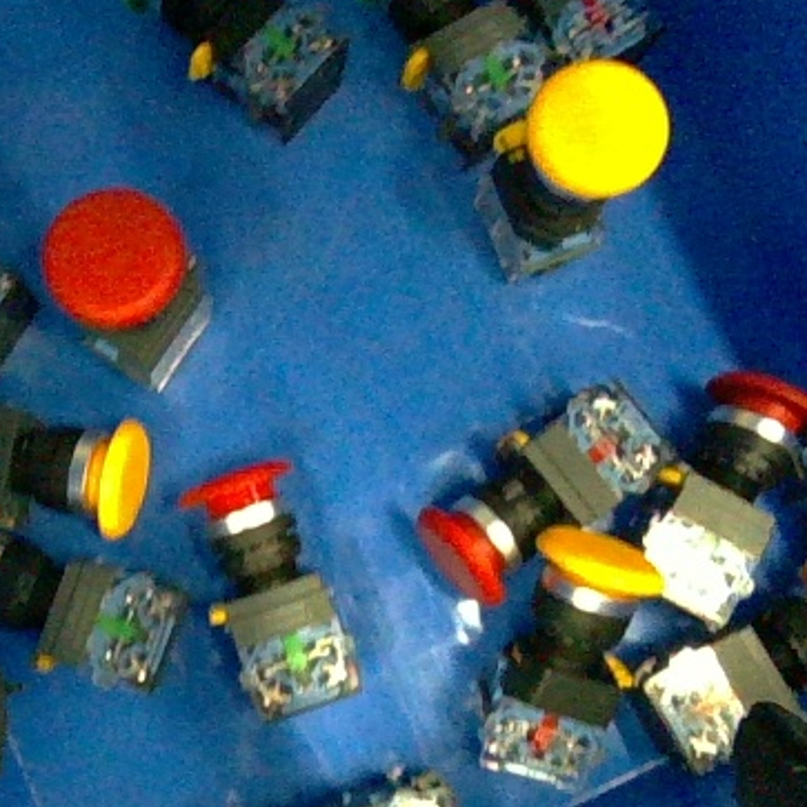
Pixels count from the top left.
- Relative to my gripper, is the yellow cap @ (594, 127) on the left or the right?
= right
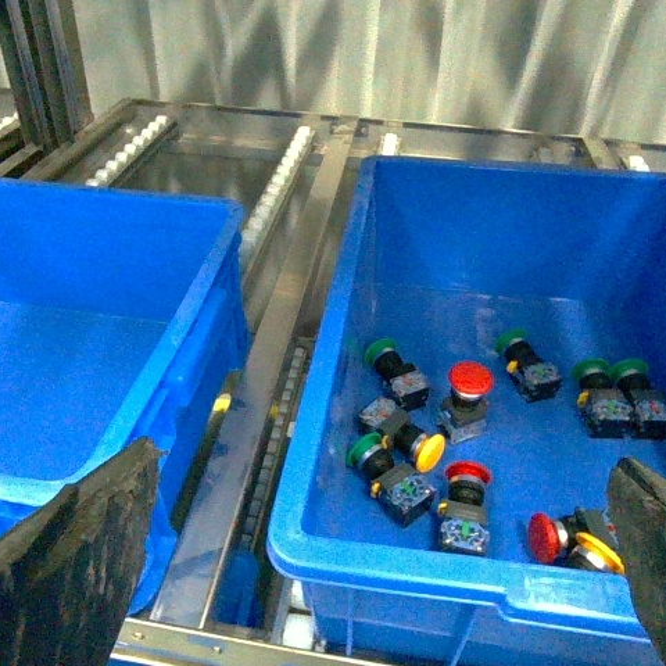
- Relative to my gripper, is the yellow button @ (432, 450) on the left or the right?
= right
